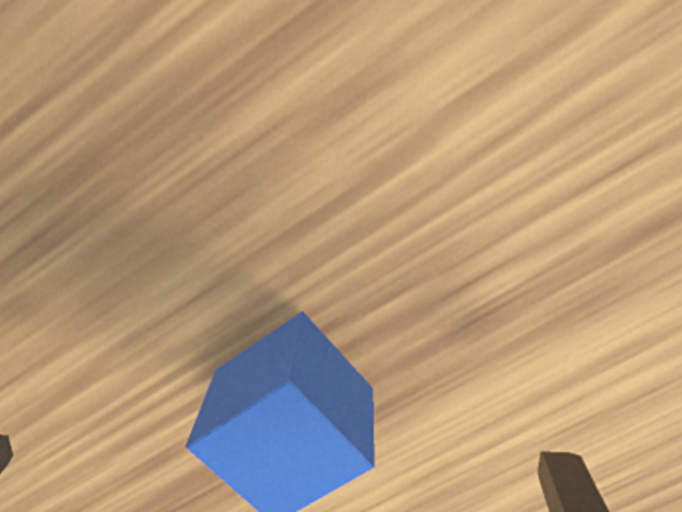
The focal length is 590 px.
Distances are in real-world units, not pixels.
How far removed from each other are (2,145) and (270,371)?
3.09 inches

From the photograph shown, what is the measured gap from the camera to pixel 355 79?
127mm

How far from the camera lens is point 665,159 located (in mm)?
131

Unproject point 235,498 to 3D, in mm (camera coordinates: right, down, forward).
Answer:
(-32, 73, 178)

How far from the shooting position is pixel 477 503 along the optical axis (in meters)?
0.176

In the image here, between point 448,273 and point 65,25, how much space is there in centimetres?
10.0

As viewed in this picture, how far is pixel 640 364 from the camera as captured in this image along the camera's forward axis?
0.154m

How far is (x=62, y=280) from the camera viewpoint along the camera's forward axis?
0.150 metres

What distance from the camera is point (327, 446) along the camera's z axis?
0.130 metres

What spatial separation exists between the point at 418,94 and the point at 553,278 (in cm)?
5.7

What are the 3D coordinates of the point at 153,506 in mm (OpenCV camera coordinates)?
(-57, 76, 181)

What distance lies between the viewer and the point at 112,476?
0.176 meters

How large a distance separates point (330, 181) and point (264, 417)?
2.14 inches

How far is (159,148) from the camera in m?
0.135
